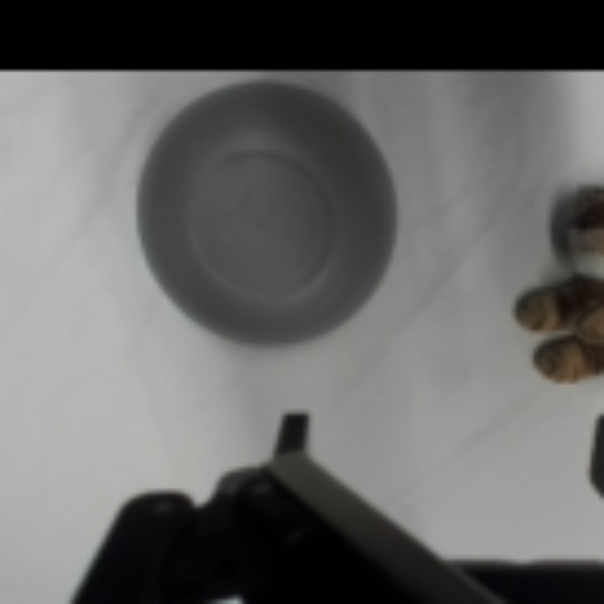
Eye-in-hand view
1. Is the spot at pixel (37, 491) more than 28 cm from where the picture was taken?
Yes.
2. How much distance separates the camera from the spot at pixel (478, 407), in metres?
Around 0.396 m.
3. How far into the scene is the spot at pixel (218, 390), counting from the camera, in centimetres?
Around 39.9 cm.
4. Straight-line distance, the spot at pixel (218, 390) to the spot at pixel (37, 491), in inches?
Around 6.5 in.
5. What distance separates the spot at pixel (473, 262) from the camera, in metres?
Around 0.377 m.
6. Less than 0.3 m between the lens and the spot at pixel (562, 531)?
No.
